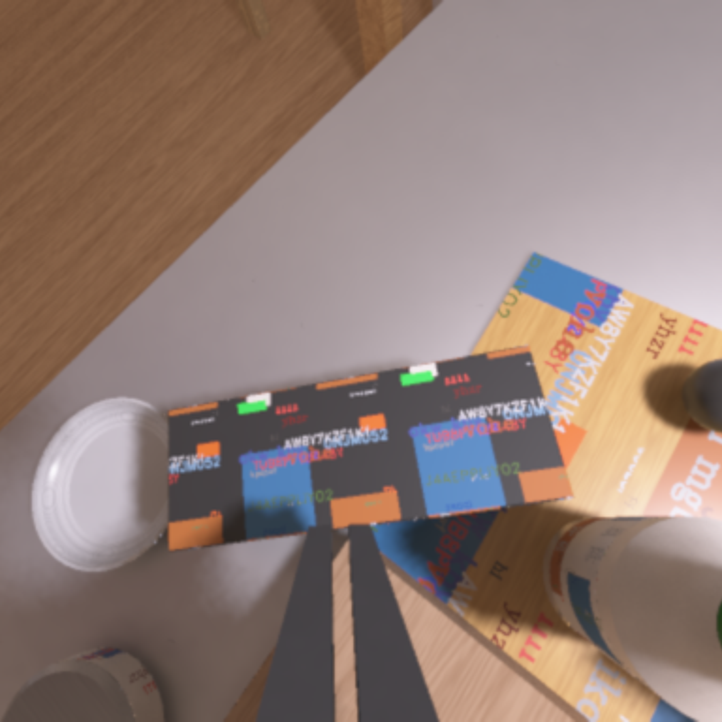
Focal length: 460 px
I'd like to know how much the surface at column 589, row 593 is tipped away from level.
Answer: approx. 90 degrees
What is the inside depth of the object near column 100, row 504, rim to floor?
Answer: approx. 1.4 cm
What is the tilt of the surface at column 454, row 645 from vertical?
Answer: approx. 90 degrees
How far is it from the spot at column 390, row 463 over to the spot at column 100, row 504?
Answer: approx. 21.8 cm
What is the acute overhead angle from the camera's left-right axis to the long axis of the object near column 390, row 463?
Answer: approx. 8 degrees
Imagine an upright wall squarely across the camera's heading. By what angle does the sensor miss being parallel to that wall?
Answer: approx. 70 degrees
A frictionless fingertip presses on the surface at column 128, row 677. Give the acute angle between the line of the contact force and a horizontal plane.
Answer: approx. 0 degrees
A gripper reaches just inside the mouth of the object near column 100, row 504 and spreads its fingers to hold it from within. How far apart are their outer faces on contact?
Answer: approx. 10.5 cm
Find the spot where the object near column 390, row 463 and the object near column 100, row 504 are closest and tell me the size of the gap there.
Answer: approx. 2.9 cm
